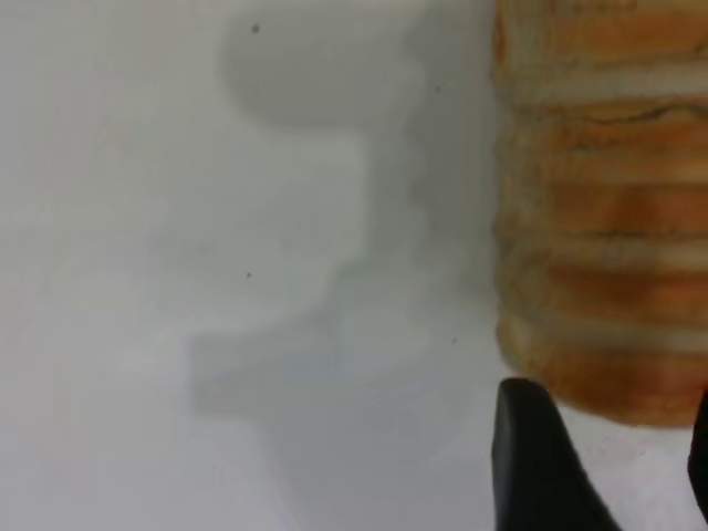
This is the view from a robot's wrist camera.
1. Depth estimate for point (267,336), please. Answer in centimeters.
18.6 centimeters, roughly.
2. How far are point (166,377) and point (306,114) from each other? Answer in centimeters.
It's about 8.2 centimeters.
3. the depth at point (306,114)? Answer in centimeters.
17.3 centimeters from the camera.
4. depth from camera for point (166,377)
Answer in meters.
That's 0.190 meters.
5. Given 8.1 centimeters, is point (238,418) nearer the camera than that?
No
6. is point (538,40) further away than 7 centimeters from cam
Yes
